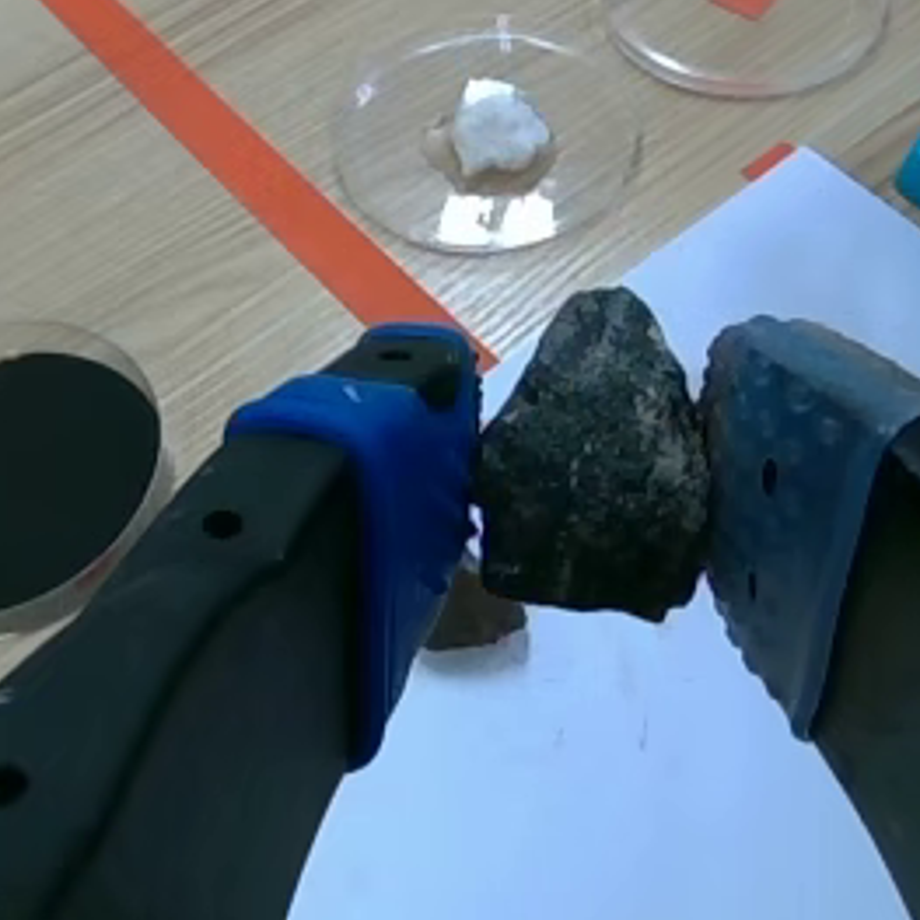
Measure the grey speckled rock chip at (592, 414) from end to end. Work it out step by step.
True size ≈ 3.2 cm
Opposite edges: (592, 292), (592, 606)
Size in the image = 606 − 292 = 314 px
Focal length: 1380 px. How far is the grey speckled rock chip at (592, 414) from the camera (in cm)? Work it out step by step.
Depth = focal length × true size / size in the image = 1380 × 3.2 / 314 = 14.1 cm
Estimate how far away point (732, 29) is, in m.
0.43
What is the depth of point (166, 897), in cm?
8.1
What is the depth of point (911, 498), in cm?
10.4
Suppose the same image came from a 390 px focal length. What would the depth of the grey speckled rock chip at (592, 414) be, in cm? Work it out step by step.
Depth = focal length × true size / size in the image = 390 × 3.2 / 314 = 4.0 cm
